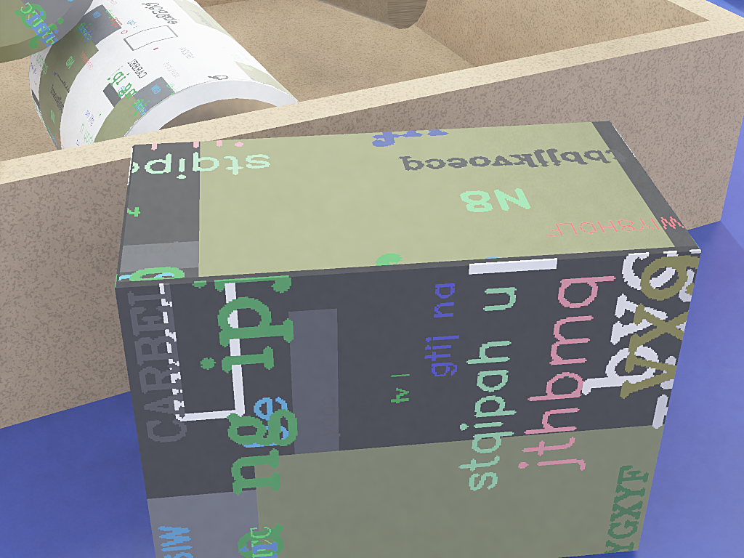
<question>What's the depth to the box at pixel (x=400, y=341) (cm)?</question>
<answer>About 22.1 cm from the camera.</answer>
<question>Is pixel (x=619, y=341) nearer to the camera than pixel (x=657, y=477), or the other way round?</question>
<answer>That's pixel (x=619, y=341).</answer>
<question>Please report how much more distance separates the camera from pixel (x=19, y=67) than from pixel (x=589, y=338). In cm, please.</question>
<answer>Something like 27.9 cm.</answer>
